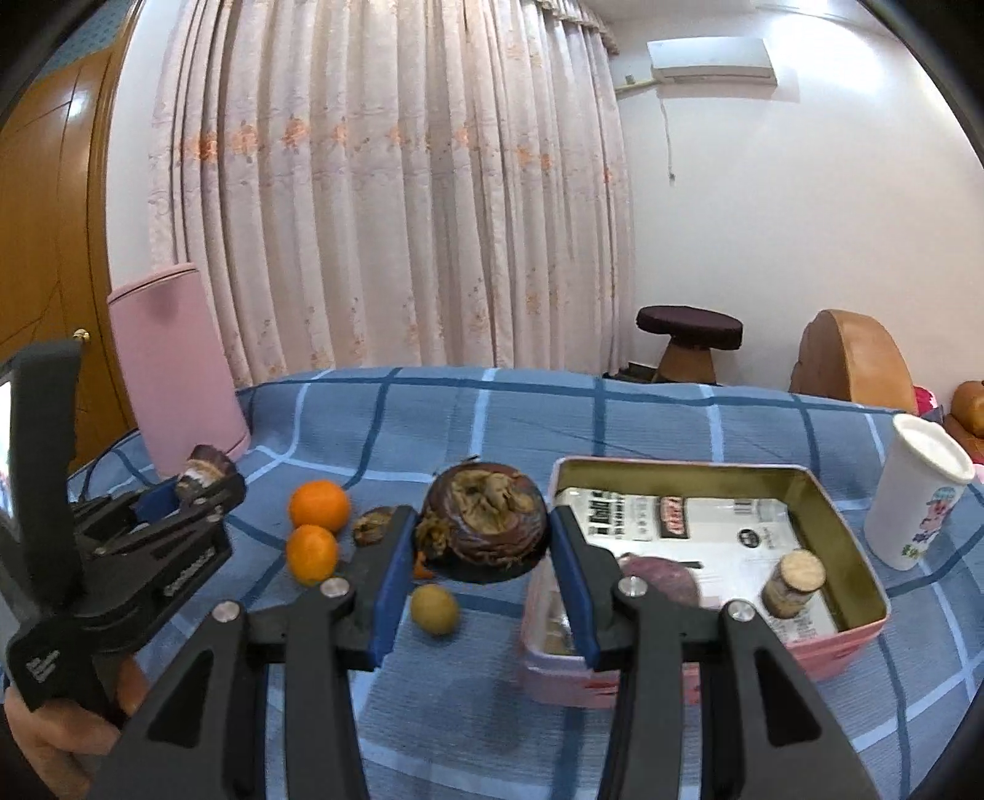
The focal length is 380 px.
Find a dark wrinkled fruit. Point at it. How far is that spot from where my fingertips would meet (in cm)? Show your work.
Where the fingertips would meet: at (483, 525), depth: about 12.9 cm
Dark wrinkled fruit: at (483, 520), depth: about 10.6 cm
Forward = object depth - fingertip depth = 10.6 - 12.9 = -2.3 cm
Right of the fingertips: about 0.0 cm
Down from the fingertips: about -0.8 cm
Distance = sqrt(forward^2 + right^2 + down^2) = sqrt((-2.3)^2 + 0.0^2 + (-0.8)^2) = 2.4 cm
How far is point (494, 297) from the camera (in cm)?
147.4
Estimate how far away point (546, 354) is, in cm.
182.1
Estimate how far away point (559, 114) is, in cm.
145.3
